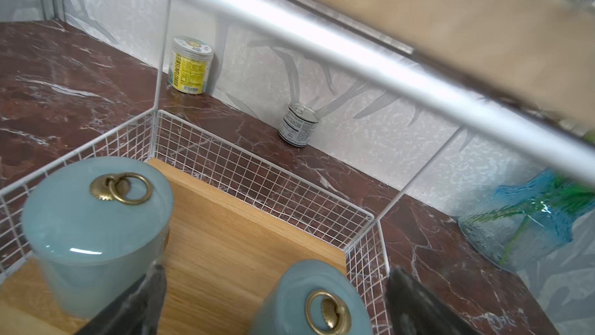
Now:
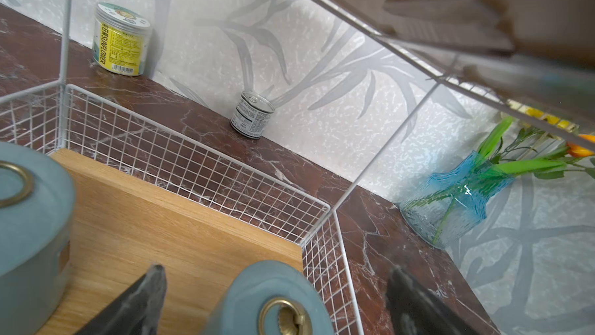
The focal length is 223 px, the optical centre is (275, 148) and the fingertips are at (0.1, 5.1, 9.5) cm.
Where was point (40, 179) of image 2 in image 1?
[153, 186]
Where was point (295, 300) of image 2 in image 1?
[336, 294]
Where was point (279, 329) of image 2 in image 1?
[323, 315]
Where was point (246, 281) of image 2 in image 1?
[293, 275]
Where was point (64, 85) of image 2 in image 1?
[156, 111]
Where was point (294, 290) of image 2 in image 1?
[335, 286]
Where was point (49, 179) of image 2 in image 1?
[158, 186]
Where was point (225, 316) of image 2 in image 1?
[276, 302]
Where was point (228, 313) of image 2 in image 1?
[279, 299]
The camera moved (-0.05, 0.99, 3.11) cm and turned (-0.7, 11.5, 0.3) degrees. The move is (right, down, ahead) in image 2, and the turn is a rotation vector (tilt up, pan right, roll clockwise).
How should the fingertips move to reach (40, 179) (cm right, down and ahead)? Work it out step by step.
Match in image 1: (153, 186)
Lens distortion: small
Without the rotation = (153, 186) rotated by (0.7, -11.5, -0.3) degrees = (87, 189)
Parallax in x = 87 - 40 = 47 px
Pixels from centre = 87 - 275 = -188 px
Depth = (focal length * move right - pixels from centre * move ahead) / parallax = (223 * (-0.05) - (-188) * 3.11) / 47 = (-11.15 - (-584.68)) / 47 = 573.53 / 47 = 12.2 cm
Right of the camera = (x - centre x) * depth / focal length = (40 - 275) * 12.2 / 223 = -12.9 cm
Down from the camera = (y - centre y) * depth / focal length = (179 - 148) * 12.2 / 223 = 1.7 cm
From the fingertips = (right, down, depth) - fingertips = (-12.9, 1.7, 12.2) - (0.1, 5.1, 9.5) = (-13.0, -3.4, 2.7) cm
Is that point where the fingertips would close? no
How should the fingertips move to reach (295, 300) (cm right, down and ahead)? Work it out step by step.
Match in image 1: (336, 294)
Lens distortion: small, but non-square pixels can throw off triangulation
Depth: about 13.4 cm
Right of the camera: about 1.2 cm
Down from the camera: about 8.5 cm
From the fingertips = (right, down, depth) - fingertips = (1.2, 8.5, 13.4) - (0.1, 5.1, 9.5) = (1.1, 3.4, 3.9) cm
Is that point where the fingertips would close? no
